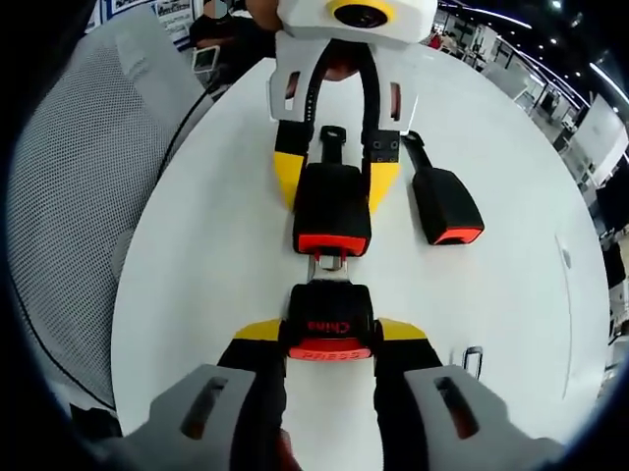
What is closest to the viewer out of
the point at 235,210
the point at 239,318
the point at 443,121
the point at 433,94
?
the point at 239,318

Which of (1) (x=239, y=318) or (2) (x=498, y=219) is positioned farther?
(2) (x=498, y=219)

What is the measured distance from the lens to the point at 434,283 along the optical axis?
0.483ft

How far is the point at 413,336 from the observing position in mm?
82

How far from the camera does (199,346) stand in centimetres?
11.5

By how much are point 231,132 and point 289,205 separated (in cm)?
14.9

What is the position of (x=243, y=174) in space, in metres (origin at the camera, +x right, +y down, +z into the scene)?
(-0.076, -0.060, 0.188)

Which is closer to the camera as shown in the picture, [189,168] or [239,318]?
[239,318]

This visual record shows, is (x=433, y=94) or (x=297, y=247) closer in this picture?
(x=297, y=247)

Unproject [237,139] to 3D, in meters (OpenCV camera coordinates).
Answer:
(-0.098, -0.112, 0.214)

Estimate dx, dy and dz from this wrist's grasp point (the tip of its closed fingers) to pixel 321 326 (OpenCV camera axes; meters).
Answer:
(-0.003, -0.012, -0.019)

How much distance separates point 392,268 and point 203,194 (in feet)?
0.590

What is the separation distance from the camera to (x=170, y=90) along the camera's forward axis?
170 millimetres

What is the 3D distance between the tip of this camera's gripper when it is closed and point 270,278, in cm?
5.3

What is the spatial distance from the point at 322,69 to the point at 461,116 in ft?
1.213

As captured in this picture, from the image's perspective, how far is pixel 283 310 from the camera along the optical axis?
13.3cm

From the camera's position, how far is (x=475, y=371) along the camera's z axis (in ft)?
0.358

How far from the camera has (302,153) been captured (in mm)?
131

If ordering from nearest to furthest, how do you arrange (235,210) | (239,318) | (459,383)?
(459,383) < (239,318) < (235,210)

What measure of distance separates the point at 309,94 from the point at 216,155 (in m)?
0.142

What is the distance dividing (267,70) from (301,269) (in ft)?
1.427

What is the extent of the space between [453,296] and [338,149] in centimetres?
17.2

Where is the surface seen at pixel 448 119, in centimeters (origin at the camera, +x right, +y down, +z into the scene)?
(23.0, -20.9, 28.0)

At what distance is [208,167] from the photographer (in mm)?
192

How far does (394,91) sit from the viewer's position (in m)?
0.107

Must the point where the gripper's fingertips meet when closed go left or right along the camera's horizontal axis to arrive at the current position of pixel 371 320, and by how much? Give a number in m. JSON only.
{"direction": "right", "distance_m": 0.026}

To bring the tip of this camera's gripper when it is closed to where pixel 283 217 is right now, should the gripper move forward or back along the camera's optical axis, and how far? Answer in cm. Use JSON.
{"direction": "forward", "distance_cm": 4.2}
